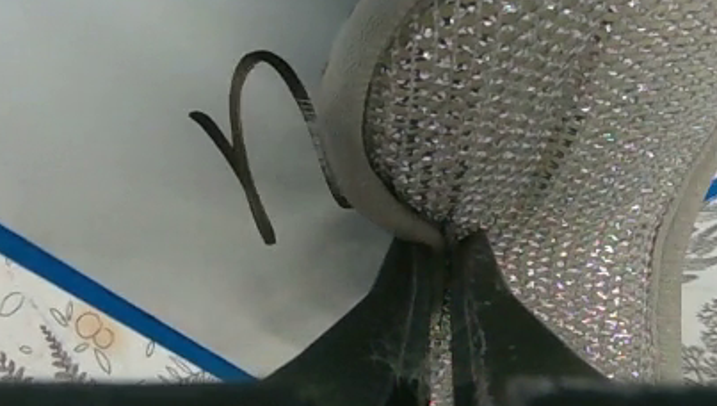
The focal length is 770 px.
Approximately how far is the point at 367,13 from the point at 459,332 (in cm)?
4.7

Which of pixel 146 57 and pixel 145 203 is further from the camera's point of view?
pixel 145 203

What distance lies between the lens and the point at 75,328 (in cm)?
25.5

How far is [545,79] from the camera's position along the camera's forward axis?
0.384 ft

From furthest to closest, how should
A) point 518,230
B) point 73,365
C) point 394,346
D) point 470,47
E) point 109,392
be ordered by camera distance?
point 73,365
point 518,230
point 470,47
point 394,346
point 109,392

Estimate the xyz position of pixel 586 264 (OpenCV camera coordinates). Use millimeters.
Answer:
(45, 12, 149)

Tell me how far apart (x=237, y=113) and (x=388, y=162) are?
3.2 cm

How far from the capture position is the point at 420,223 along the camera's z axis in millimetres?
136

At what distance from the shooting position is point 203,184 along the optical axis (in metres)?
0.153

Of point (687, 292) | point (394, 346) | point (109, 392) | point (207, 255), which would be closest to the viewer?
point (109, 392)

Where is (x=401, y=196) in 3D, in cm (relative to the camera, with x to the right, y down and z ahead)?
(0.8, -0.1, 13.1)

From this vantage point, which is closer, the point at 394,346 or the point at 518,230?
the point at 394,346

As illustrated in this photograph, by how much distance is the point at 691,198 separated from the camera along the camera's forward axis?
14.5 centimetres

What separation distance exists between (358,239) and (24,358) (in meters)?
0.144

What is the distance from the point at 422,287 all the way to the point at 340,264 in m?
0.063

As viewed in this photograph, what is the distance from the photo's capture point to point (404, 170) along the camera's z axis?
0.419 feet

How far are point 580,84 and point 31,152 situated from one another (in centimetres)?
9.5

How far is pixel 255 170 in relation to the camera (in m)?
0.152

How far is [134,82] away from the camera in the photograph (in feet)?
0.439

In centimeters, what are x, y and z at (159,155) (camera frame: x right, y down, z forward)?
(-3.6, -0.9, 14.6)

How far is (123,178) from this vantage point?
0.148 metres

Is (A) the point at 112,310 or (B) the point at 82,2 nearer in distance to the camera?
(B) the point at 82,2

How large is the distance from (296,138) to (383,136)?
3.0cm
